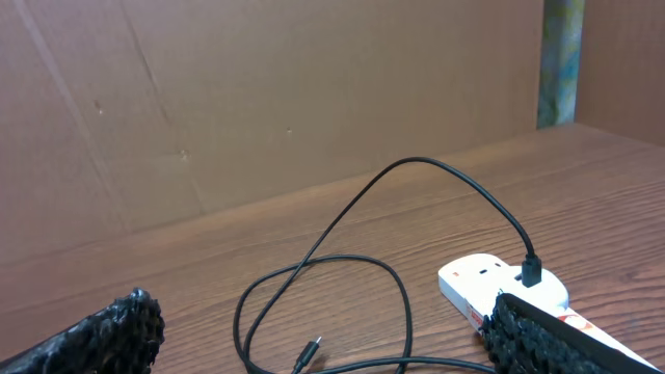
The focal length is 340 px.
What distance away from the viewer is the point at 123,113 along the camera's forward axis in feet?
1.813

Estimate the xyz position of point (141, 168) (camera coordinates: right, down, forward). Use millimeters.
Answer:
(-330, -30, 590)

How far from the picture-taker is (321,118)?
0.595m

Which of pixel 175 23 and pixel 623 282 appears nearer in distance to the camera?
pixel 623 282

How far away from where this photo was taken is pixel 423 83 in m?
0.593

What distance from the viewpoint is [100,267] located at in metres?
0.534

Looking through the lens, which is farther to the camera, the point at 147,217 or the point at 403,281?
the point at 147,217

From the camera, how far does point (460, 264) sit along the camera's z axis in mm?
330

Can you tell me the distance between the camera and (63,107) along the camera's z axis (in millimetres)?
539

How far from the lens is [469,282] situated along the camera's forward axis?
1.006ft

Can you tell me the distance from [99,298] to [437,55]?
25.20 inches

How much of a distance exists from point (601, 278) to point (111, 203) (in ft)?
2.336

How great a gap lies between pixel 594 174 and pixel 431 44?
0.316 metres

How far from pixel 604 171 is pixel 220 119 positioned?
588 mm

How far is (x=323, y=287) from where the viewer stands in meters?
0.381

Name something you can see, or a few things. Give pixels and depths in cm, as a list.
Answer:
- brown cardboard wall [260,94]: 56.7 cm

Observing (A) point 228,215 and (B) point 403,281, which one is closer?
(B) point 403,281

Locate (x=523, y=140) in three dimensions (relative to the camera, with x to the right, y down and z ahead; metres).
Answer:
(0.357, -0.083, 0.619)
